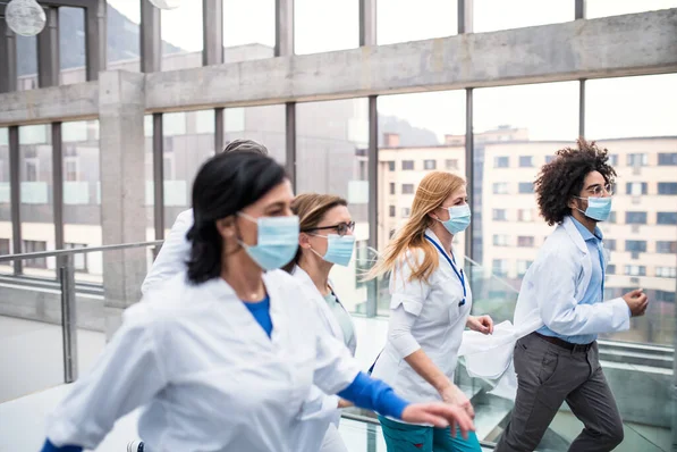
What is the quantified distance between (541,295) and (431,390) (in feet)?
2.28

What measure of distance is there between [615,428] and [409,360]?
113 cm

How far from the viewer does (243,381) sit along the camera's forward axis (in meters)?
1.29

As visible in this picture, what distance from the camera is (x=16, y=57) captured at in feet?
35.8

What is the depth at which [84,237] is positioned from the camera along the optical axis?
10.4 metres

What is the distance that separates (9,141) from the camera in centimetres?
1125

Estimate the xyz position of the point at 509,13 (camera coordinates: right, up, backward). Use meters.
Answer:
(1.94, 2.41, -6.84)

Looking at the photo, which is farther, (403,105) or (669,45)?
(403,105)

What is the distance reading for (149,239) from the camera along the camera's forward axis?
9.60 m

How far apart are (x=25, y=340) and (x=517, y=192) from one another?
507 centimetres

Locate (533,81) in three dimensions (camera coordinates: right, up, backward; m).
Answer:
(2.08, 1.54, -6.41)

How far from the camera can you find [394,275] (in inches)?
93.0

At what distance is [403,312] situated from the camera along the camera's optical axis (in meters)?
2.25

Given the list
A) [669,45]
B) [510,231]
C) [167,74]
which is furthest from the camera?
[167,74]

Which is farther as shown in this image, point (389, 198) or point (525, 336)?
point (389, 198)

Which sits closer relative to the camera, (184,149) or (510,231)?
(510,231)

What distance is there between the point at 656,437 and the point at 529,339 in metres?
1.11

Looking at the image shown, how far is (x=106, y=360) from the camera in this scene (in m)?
1.24

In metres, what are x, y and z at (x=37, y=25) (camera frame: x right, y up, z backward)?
(-3.07, 2.05, -6.17)

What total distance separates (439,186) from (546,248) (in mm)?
573

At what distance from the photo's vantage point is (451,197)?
2537 mm

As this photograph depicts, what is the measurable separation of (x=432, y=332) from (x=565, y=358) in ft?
2.26

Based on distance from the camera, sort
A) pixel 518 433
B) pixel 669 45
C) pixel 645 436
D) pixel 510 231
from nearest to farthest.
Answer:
pixel 518 433 < pixel 645 436 < pixel 669 45 < pixel 510 231
